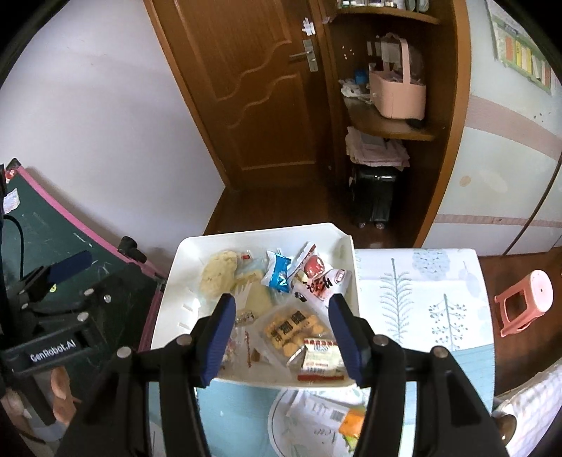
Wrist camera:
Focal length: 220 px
In this image, the depth of the surface at (x=294, y=133) is roughly 1196 mm.
The distance from the camera to the surface at (x=135, y=122) is 723 mm.
The picture puts the surface at (x=191, y=138) at a depth of 1161 mm.
The distance between the camera and the surface at (x=237, y=406) comes out to 269 mm.
The scene depth at the surface at (x=207, y=168) is 1368 mm.
